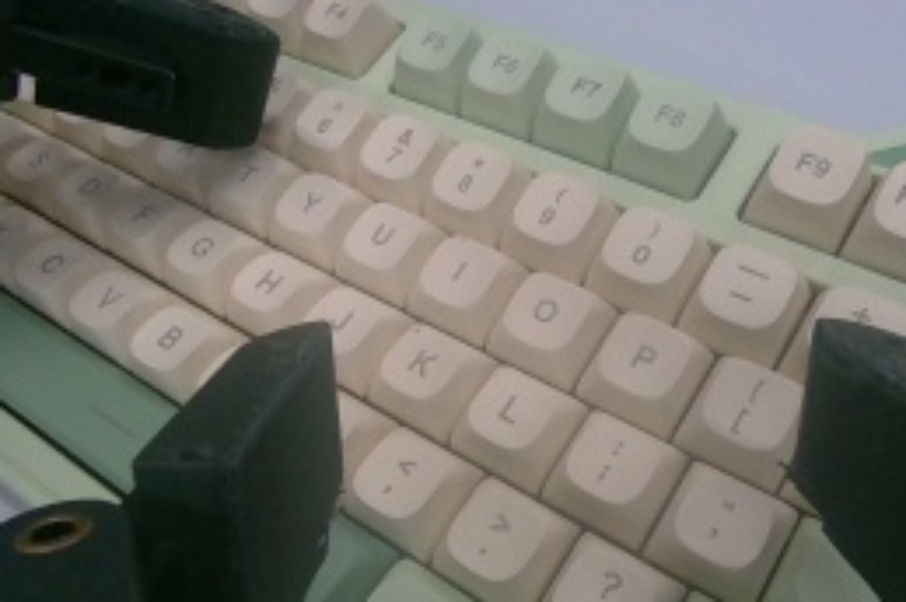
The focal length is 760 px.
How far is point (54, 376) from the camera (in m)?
0.15
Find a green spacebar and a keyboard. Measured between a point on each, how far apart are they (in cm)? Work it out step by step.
Green spacebar: pixel (68, 390), depth ≈ 14.4 cm
Keyboard: pixel (571, 236), depth ≈ 13.8 cm
Difference in the image plane ≈ 9.9 cm
Depth difference = 14.4 - 13.8 = 0.6 cm
Total distance = √(difference in the image plane² + depth difference²) = √(9.9² + 0.6²) = 9.9 cm
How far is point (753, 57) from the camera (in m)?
0.21
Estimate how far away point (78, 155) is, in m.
0.17
